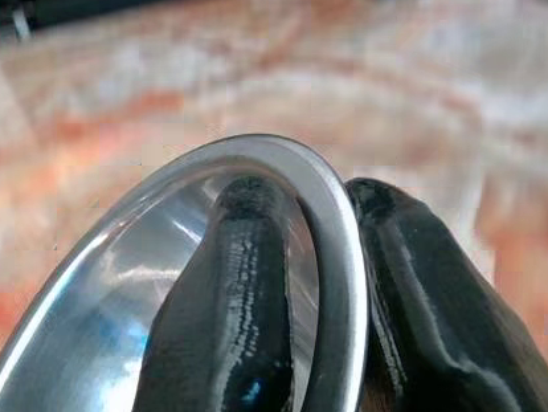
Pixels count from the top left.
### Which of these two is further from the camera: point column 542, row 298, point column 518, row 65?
Point column 518, row 65.

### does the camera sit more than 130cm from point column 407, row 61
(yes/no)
No.

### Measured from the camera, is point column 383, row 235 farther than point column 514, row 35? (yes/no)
No.

